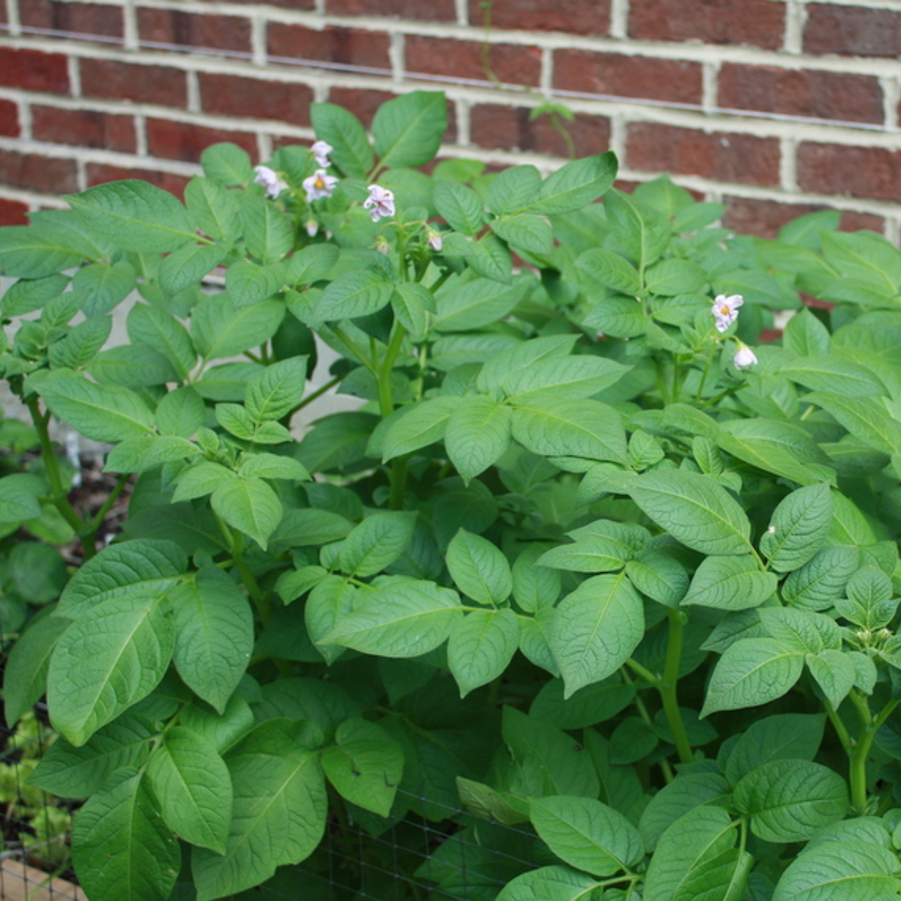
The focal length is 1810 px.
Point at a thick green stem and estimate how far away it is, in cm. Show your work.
Position in the image: (57, 479)
Edge pixels: (29, 399), (87, 558)
Span in pixels = sqrt((87 - 29)**2 + (558 - 399)**2) = 169 px
True span ~ 12.7 cm
Distance from the camera = focal length * true span / span in pixels = 1810 * 12.7 / 169 = 136.0 cm
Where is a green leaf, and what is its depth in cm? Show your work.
Position in the image: (107, 663)
Edge pixels: (55, 728), (161, 596)
Span in pixels = sqrt((161 - 55)**2 + (728 - 596)**2) = 169 px
True span ~ 10.5 cm
Distance from the camera = focal length * true span / span in pixels = 1810 * 10.5 / 169 = 112.5 cm
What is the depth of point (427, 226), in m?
1.234
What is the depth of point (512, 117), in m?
1.990
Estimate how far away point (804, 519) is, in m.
1.108
